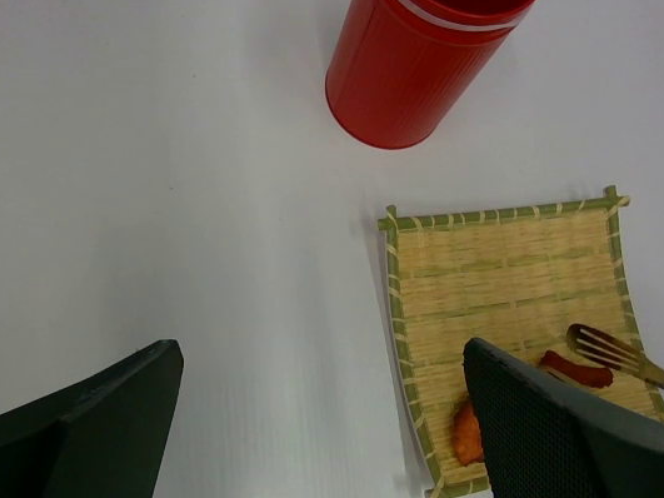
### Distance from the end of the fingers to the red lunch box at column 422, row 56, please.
9.0 inches.

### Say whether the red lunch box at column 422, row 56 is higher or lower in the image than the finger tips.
Higher.

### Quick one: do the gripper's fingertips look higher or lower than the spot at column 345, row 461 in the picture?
Higher.

